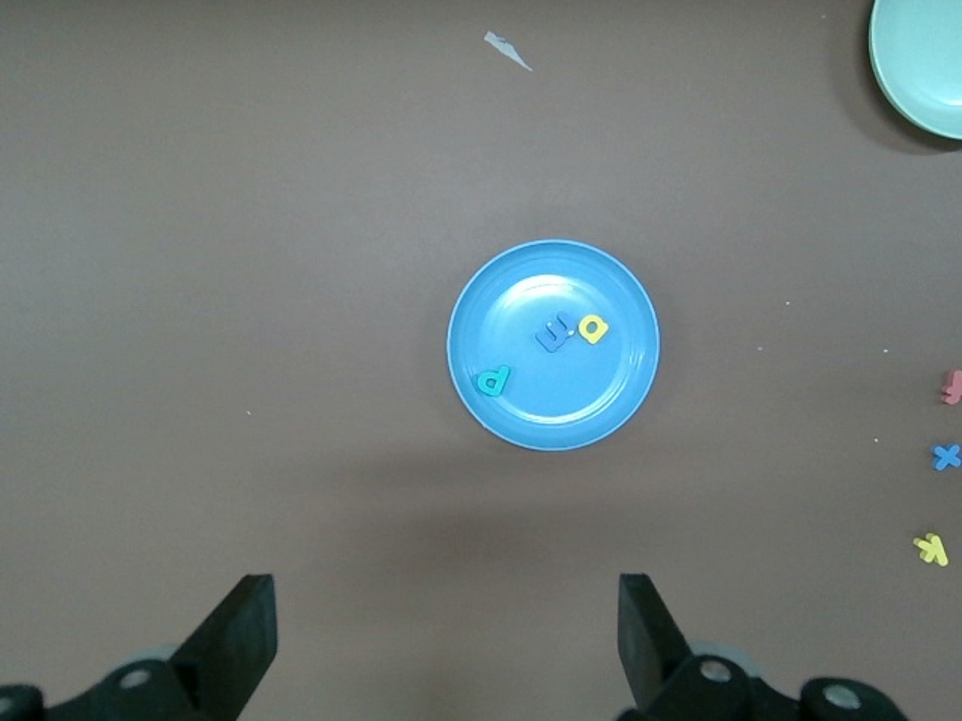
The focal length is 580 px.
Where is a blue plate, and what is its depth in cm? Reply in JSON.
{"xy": [552, 331], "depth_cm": 55.6}
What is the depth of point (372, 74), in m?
0.548
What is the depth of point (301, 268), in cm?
56.4
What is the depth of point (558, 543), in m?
0.584
